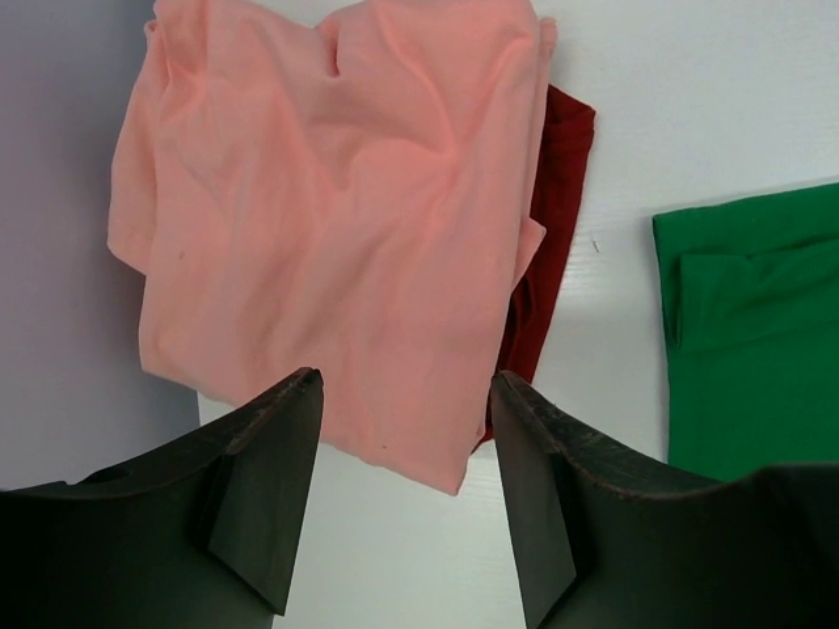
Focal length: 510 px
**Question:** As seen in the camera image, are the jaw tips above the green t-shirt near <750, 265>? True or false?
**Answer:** False.

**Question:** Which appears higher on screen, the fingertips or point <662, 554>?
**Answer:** The fingertips are higher in the photo.

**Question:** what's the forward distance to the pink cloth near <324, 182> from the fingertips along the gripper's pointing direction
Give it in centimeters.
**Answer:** Roughly 15.4 centimeters ahead of the tips.

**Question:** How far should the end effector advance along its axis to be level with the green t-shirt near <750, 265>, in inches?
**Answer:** That'd be 3.5 inches.

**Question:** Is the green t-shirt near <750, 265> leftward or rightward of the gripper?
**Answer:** Should be right.

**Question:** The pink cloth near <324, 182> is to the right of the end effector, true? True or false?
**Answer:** false

